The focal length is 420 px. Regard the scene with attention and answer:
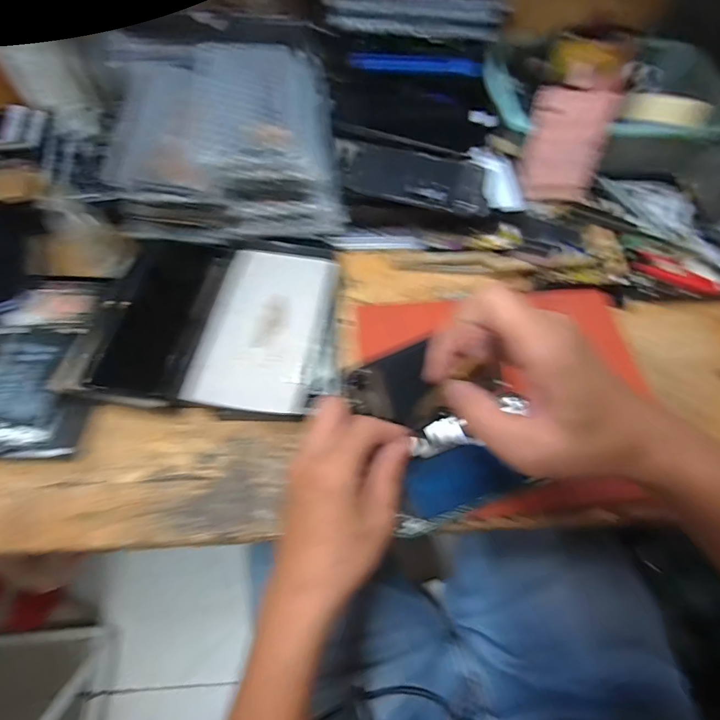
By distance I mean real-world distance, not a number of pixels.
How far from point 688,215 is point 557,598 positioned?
423mm

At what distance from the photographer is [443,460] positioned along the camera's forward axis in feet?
1.103

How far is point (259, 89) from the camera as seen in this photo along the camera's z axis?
386 millimetres

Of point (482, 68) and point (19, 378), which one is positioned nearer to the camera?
point (19, 378)

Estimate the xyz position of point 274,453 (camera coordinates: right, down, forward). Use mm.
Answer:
(-70, 76, 343)

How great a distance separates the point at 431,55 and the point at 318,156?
211 millimetres

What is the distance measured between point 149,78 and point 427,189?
0.950 feet

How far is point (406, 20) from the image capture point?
429mm

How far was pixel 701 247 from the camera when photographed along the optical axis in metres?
0.433

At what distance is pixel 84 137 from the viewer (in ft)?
1.536

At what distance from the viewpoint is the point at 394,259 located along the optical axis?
0.442 m

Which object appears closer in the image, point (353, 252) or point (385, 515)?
point (385, 515)

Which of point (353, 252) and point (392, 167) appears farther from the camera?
point (353, 252)

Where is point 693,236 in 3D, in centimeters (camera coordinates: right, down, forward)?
(34.9, -13.0, 44.1)

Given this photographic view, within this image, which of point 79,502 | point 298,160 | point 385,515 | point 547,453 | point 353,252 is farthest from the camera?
point 353,252

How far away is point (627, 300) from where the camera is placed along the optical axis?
0.421m

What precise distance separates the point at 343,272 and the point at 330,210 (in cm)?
6.2

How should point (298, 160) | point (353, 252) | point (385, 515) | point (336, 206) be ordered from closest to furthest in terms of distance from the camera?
point (385, 515), point (298, 160), point (336, 206), point (353, 252)

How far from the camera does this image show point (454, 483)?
0.330 meters

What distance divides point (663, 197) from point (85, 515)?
63.3 centimetres

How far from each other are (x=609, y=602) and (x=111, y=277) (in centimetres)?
59.4

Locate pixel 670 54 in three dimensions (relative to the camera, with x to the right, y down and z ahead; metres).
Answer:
(0.392, -0.385, 0.531)

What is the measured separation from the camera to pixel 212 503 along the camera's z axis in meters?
0.323
